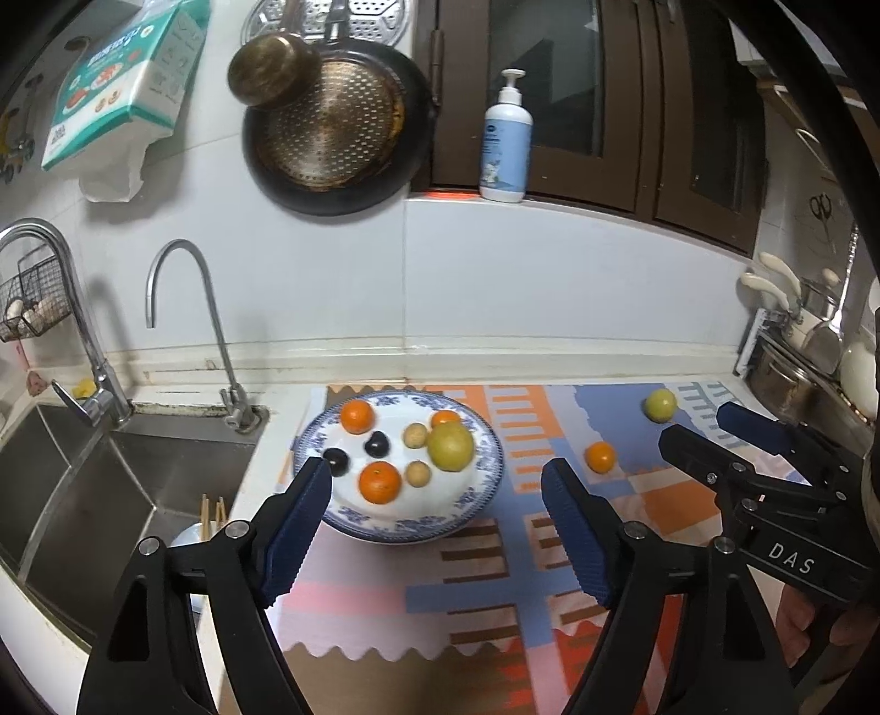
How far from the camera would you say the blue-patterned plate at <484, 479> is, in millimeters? Somewhere near 316 mm.
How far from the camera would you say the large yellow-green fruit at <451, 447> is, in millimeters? Somewhere near 317 mm.
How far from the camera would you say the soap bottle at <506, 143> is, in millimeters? Somewhere near 332 mm.
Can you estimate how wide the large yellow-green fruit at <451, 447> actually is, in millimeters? 46 mm wide.
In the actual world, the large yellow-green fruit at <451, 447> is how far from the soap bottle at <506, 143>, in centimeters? Somewhere around 35.3 cm.
